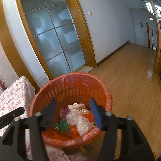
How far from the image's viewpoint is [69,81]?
33.7 centimetres

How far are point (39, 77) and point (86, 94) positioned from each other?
87.3cm

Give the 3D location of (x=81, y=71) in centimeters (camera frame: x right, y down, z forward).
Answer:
(2.8, -20.1, 172.6)

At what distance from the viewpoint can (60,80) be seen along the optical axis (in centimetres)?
32.8

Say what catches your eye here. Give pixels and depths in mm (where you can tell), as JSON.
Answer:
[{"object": "orange slatted basket", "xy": [61, 91], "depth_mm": 357}, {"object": "orange plastic bag", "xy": [109, 99], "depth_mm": 186}, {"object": "wooden floor", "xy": [129, 80], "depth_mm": 1165}, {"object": "pinkish scrap", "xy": [64, 112], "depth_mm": 358}, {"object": "frosted glass door", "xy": [53, 40]}, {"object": "pale wad", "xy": [77, 106], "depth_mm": 312}]

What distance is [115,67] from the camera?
156.2 cm

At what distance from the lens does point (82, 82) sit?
32.7 cm

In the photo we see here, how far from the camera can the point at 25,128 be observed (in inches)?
2.20

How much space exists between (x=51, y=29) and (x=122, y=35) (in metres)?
2.545

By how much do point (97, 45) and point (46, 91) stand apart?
1.555m

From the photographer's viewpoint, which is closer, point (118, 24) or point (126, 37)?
point (118, 24)

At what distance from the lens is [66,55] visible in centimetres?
146.2

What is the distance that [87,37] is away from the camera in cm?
129.0

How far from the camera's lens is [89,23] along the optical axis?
1184 millimetres

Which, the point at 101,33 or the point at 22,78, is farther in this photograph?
the point at 101,33

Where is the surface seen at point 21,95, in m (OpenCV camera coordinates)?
(-0.281, 0.074, 0.280)

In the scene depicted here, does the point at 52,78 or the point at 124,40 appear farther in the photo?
the point at 124,40

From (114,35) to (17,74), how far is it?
97.52 inches
